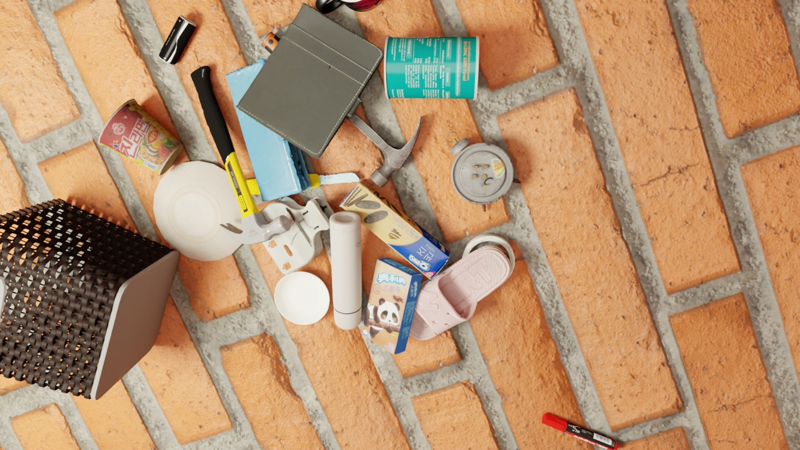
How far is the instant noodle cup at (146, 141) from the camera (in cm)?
100.5
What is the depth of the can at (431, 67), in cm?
92.1
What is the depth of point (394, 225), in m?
0.978
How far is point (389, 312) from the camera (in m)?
1.010
